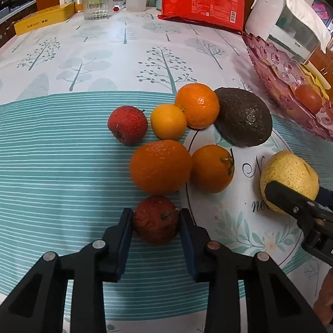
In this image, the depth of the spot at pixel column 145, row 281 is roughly 10.7cm.
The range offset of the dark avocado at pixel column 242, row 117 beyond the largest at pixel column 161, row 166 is 3.1cm.
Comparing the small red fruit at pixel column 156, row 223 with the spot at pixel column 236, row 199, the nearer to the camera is the small red fruit at pixel column 156, row 223.
